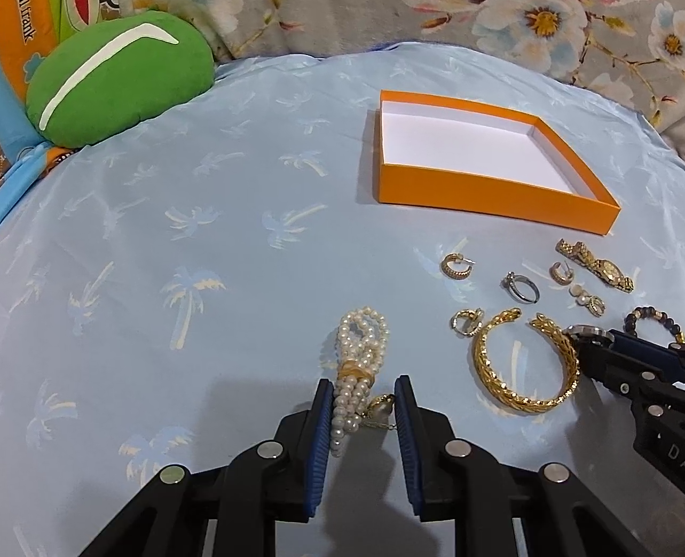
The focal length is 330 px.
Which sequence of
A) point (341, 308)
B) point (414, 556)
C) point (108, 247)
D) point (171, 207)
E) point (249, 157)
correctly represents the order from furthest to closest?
point (249, 157), point (171, 207), point (108, 247), point (341, 308), point (414, 556)

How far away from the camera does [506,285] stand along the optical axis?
179 millimetres

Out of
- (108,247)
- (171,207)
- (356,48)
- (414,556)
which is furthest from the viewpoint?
(356,48)

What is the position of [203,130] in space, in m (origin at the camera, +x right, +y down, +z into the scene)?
(-0.170, -0.180, 0.345)

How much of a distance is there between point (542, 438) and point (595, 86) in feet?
2.340

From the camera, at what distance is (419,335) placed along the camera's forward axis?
0.158m

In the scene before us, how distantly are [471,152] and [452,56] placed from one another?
0.982 feet

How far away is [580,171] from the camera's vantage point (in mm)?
255

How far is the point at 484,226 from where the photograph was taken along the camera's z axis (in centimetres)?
21.8

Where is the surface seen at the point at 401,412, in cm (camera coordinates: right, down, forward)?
(1.8, 4.1, 9.5)

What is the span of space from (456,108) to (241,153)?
256mm

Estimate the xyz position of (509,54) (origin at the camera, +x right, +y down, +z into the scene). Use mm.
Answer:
(299, -428, 450)

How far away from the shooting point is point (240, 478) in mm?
61

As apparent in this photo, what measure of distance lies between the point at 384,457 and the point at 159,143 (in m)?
0.403

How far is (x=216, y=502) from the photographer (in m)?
0.060

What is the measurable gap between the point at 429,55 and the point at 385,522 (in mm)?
603

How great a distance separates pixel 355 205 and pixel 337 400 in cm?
15.3

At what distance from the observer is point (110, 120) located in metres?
0.376

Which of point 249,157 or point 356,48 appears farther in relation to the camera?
point 356,48

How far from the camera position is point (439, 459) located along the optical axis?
0.229 ft

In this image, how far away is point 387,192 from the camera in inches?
8.87

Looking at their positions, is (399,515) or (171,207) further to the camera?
(171,207)

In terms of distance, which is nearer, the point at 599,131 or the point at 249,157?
the point at 249,157
